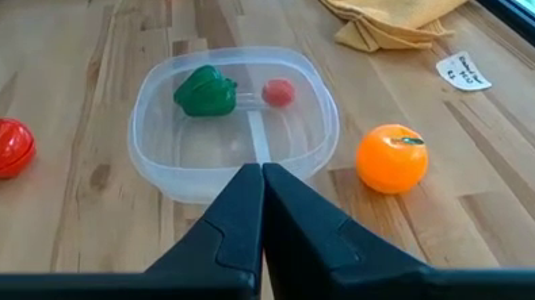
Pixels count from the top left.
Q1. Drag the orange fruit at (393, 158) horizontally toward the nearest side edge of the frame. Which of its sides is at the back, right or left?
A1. left

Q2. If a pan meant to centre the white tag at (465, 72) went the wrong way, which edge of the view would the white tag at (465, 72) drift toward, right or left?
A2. right

